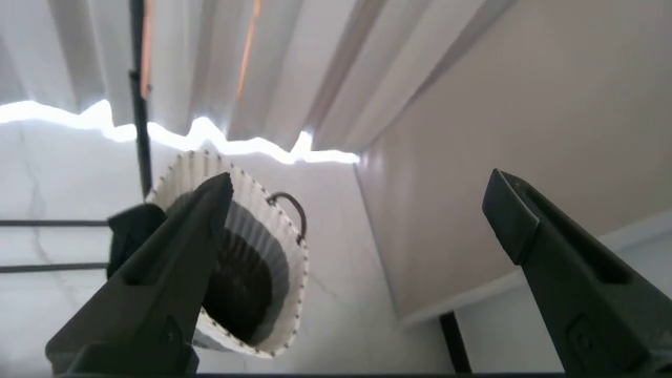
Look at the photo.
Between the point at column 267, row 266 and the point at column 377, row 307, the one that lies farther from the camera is the point at column 377, row 307.
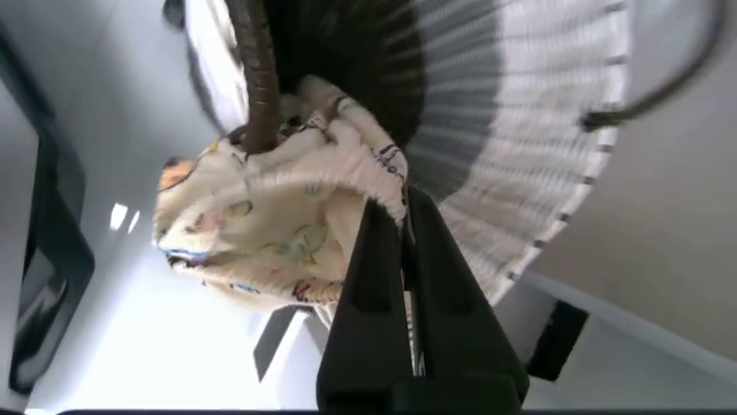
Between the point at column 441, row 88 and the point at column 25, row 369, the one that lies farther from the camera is the point at column 441, row 88.
